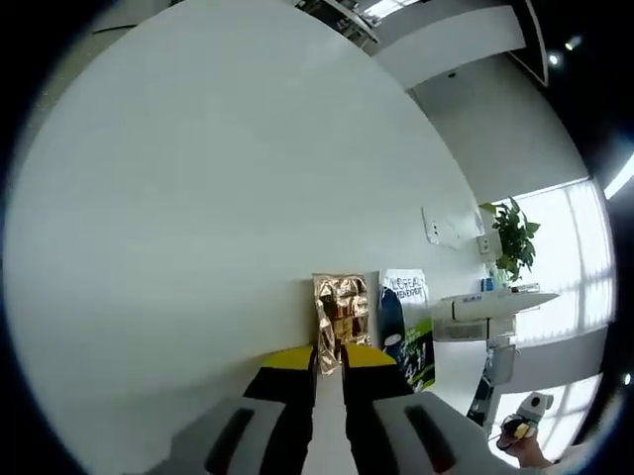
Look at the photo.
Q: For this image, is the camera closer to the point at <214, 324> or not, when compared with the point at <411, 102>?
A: yes
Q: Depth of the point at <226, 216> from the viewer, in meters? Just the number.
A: 0.105
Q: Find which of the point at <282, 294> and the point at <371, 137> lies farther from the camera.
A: point at <371, 137>
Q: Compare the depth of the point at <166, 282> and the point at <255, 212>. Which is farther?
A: point at <255, 212>
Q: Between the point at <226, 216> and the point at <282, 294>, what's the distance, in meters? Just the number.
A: 0.055
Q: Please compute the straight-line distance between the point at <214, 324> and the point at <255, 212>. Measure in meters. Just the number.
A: 0.067
